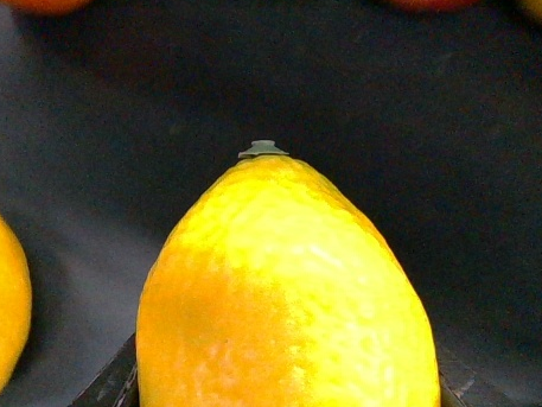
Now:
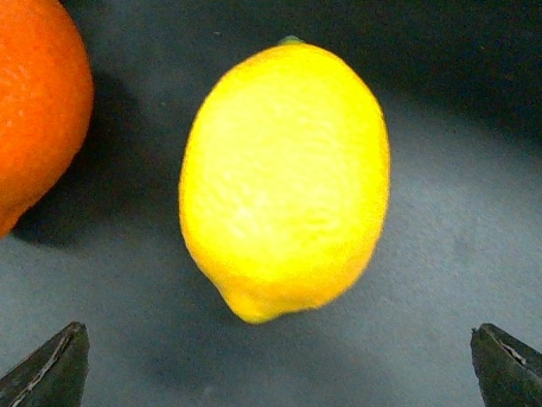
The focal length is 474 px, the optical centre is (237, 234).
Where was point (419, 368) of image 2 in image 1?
out of view
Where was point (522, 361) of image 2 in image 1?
on the gripper
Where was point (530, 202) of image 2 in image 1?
hidden
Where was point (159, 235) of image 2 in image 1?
out of view
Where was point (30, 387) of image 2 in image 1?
on the gripper
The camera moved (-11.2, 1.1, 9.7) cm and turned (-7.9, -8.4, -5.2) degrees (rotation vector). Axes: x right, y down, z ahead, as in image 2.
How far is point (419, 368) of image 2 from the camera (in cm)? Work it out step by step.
Match in image 1: out of view, so can't triangulate
Estimated depth ≈ 15.4 cm
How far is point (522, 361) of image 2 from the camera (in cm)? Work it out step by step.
Match in image 1: it moves with the camera, so can't triangulate
Estimated depth ≈ 8.4 cm
